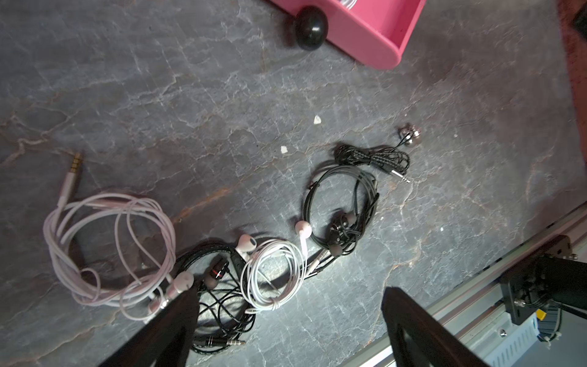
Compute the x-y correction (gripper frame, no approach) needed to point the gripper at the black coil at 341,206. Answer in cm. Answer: 5.3 cm to the right / 3.4 cm down.
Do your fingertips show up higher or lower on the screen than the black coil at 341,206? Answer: Lower.
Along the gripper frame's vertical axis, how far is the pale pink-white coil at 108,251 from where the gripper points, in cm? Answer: 2.2 cm down.
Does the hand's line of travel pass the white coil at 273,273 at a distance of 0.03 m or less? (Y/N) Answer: N.
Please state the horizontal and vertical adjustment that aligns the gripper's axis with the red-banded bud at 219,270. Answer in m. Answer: 0.058 m to the left / 0.047 m down.
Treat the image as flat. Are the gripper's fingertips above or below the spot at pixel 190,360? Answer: Above.
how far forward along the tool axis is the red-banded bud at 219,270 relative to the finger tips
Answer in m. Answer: 0.056 m.
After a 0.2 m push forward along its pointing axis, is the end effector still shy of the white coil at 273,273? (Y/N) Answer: N.
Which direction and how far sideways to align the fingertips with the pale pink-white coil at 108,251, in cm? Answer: 13.4 cm to the left.
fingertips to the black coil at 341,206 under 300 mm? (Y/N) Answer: Y.
